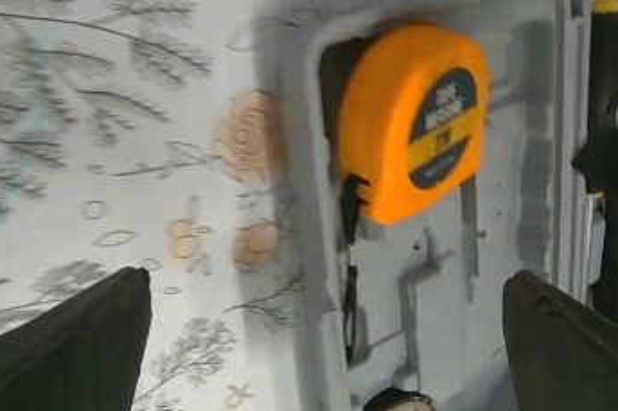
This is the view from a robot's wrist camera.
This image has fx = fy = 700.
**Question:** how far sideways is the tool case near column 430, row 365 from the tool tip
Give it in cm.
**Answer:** right by 4.0 cm

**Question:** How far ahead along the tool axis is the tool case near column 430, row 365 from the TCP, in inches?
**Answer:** 1.8 in

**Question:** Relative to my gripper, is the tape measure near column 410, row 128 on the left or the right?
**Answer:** right

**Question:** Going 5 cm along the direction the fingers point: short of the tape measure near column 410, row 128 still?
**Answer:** yes

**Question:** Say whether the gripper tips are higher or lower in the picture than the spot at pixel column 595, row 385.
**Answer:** higher

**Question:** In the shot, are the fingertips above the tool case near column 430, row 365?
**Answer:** yes

